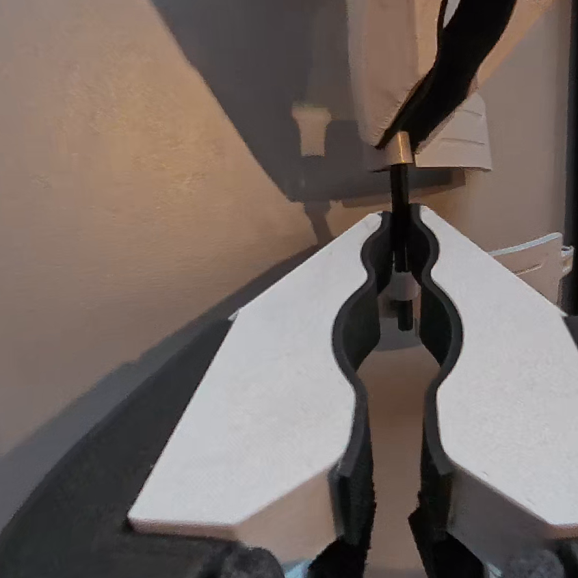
The point at (325,375) lies at roughly 8.6 cm from the camera.
In this image, the depth of the point at (462,374) is roughly 8.1 cm.
The range offset of the point at (61,224) beyond the point at (517,404) is 7.4 cm.
The estimated depth of the point at (276,566) from the camera is 6.2 cm.
Looking through the camera, the point at (140,451) is about 8.0 cm away.
Seen from the camera, the point at (114,444) lies at a depth of 8.2 cm.
The point at (462,374) lies at a distance from the point at (140,451) of about 4.6 cm.
